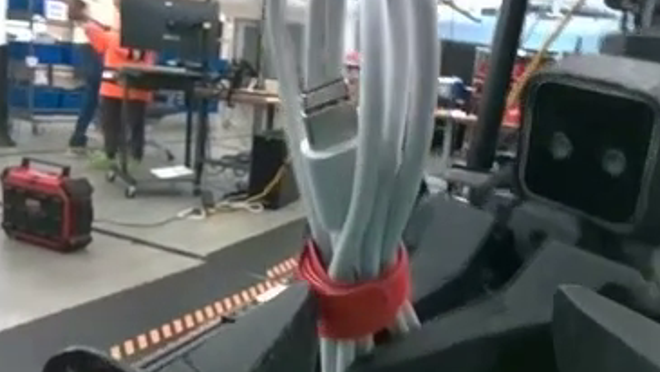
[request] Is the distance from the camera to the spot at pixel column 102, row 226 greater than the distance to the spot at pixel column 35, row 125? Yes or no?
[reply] no
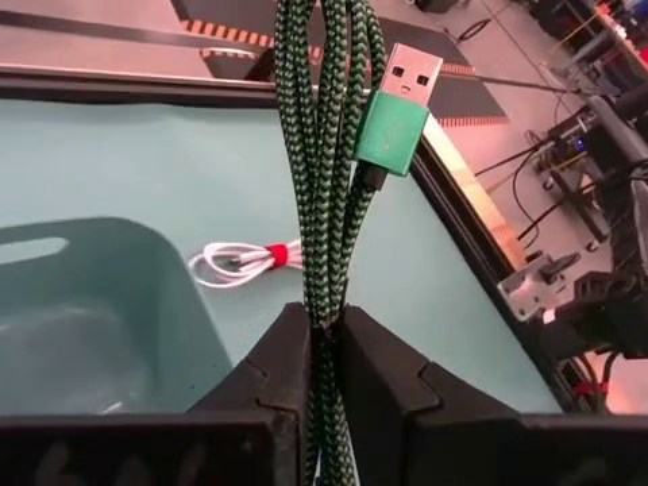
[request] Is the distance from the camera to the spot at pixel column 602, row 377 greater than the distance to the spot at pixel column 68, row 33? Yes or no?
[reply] no
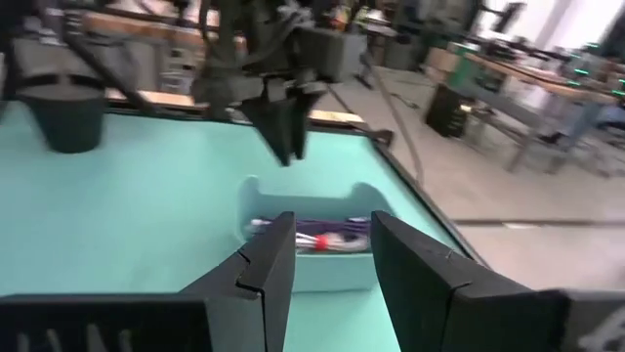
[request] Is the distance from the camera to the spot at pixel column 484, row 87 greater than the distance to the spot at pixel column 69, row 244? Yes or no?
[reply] yes
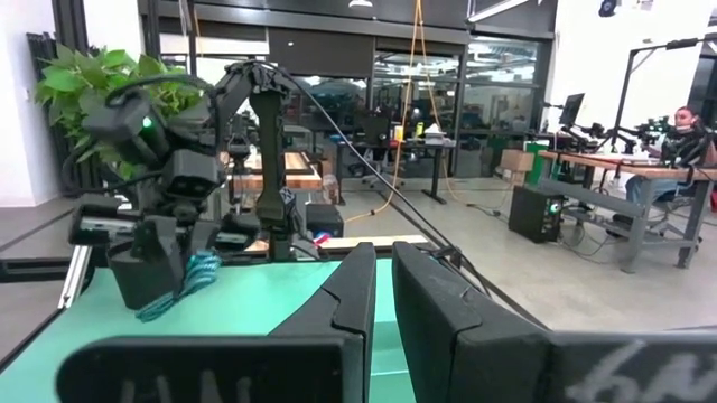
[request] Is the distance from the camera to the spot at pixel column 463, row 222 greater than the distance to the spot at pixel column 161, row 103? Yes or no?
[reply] yes
